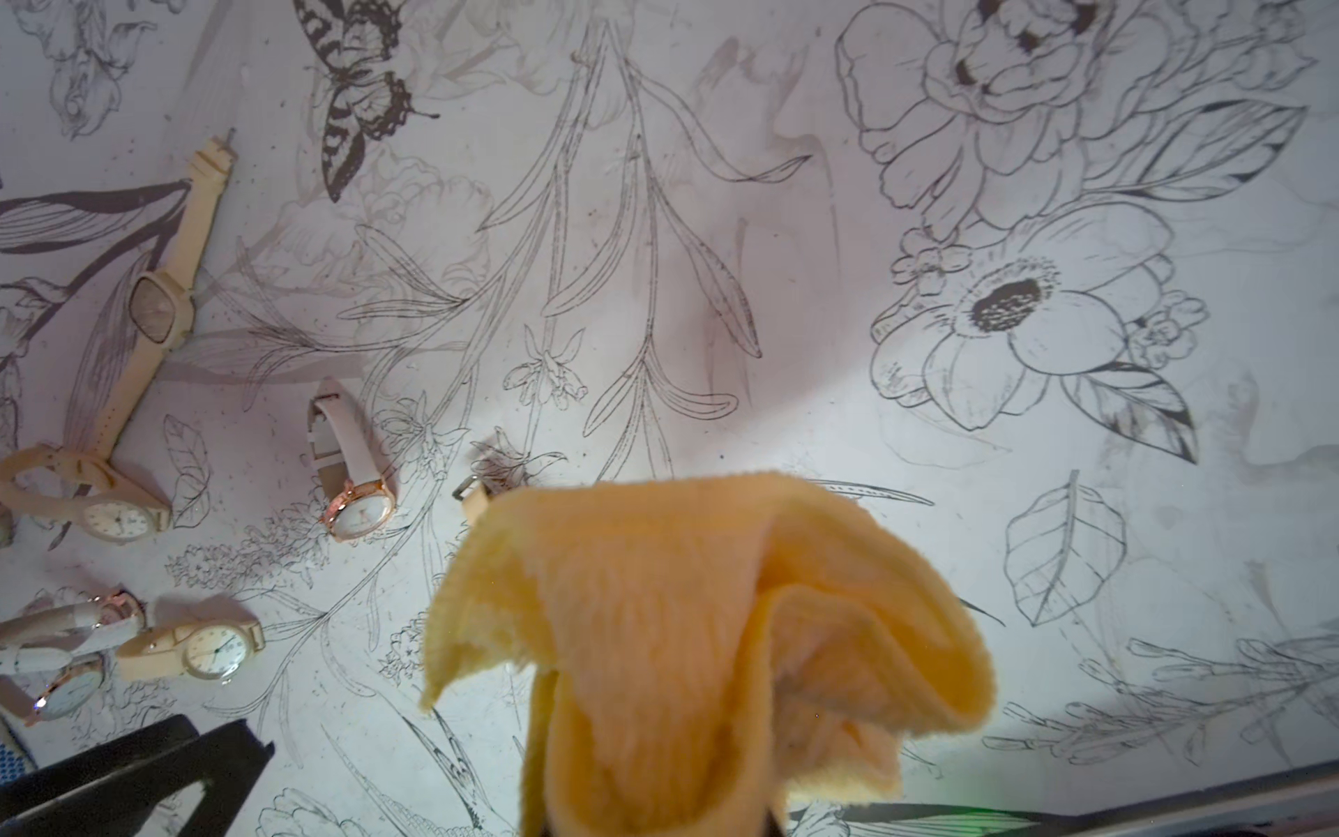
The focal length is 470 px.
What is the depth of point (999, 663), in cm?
19.4
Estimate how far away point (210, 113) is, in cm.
22.8
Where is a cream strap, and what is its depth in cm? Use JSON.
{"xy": [332, 405], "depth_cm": 22.8}
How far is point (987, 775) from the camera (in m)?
0.20
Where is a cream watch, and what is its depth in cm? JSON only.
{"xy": [206, 649], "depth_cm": 26.8}
